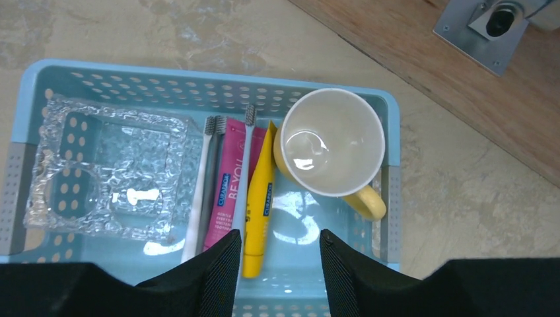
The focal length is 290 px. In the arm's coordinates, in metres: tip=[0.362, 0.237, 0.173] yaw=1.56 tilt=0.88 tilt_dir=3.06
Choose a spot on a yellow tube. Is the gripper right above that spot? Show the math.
Yellow tube: at (259, 196)
Going straight down, the gripper lands at: (269, 219)
Offset right in the picture ≈ -0.009 m
Offset up in the picture ≈ 0.021 m
Picture right, in the arm's axes = (cos(yaw), sin(yaw)) = (cos(1.56), sin(1.56)) = (0.011, 1.000)
Picture up, in the arm's axes = (-sin(yaw), cos(yaw)) = (-1.000, 0.011)
Move = offset right · picture right + offset up · picture up = -0.009 · (0.011, 1.000) + 0.021 · (-1.000, 0.011) = (-0.021, -0.009) m
Target = tip + move = (0.362, 0.237) + (-0.021, -0.009) = (0.341, 0.228) m
Distance to move = √((-0.021)² + (-0.009)²) = 0.023 m
Lined up (within 0.02 m)? 0.023 ≥ 0.02, so no
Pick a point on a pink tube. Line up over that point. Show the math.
Pink tube: at (234, 138)
Going straight down, the gripper lands at: (269, 219)
Offset right in the picture ≈ -0.036 m
Offset up in the picture ≈ 0.080 m
Picture right, in the arm's axes = (cos(yaw), sin(yaw)) = (cos(1.56), sin(1.56)) = (0.011, 1.000)
Picture up, in the arm's axes = (-sin(yaw), cos(yaw)) = (-1.000, 0.011)
Move = offset right · picture right + offset up · picture up = -0.036 · (0.011, 1.000) + 0.080 · (-1.000, 0.011) = (-0.080, -0.035) m
Target = tip + move = (0.362, 0.237) + (-0.080, -0.035) = (0.282, 0.202) m
Distance to move = √((-0.080)² + (-0.035)²) = 0.087 m
Lined up already (within 0.02 m)? 0.087 ≥ 0.02, so no
